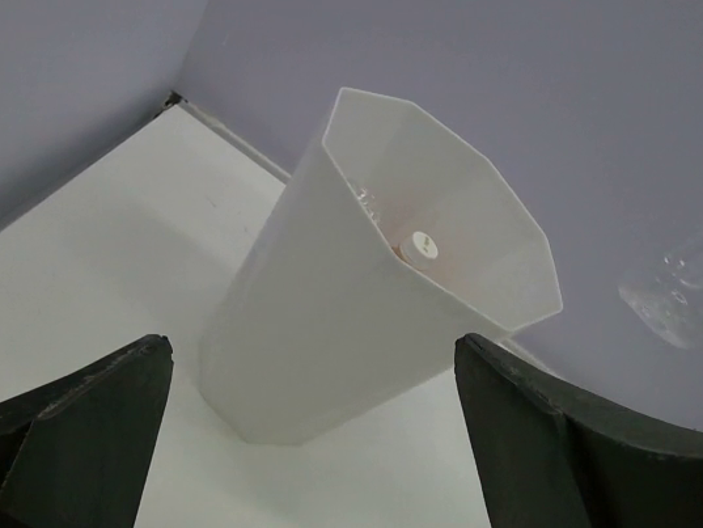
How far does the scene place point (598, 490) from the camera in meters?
0.072

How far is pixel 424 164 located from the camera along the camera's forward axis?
46.4cm

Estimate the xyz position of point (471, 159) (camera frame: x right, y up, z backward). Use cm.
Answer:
(10.6, 9.2, -45.8)

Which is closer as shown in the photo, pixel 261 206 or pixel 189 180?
pixel 189 180

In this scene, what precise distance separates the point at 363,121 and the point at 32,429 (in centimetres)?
36.2

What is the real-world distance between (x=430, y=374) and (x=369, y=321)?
6.9 centimetres

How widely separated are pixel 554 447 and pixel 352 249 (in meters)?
0.219

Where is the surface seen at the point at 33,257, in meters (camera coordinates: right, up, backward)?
(-0.293, 0.006, -0.460)

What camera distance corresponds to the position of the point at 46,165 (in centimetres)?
53.4

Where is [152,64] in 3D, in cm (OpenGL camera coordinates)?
(-24.5, 24.4, -63.0)

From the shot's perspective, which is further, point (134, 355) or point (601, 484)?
point (134, 355)

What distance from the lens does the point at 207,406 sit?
0.471 metres

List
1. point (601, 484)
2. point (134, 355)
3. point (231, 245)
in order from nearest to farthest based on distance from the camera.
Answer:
point (601, 484) → point (134, 355) → point (231, 245)

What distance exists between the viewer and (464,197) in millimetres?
467

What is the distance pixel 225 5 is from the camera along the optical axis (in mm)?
671

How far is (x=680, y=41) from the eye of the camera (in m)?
0.573

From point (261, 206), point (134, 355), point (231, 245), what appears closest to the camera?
point (134, 355)

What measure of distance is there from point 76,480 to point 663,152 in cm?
72.4

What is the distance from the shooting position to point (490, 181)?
0.457 metres

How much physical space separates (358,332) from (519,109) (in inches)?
17.97

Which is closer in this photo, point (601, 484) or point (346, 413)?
point (601, 484)

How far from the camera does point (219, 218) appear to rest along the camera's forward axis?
63.5 centimetres

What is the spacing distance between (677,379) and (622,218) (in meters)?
0.329
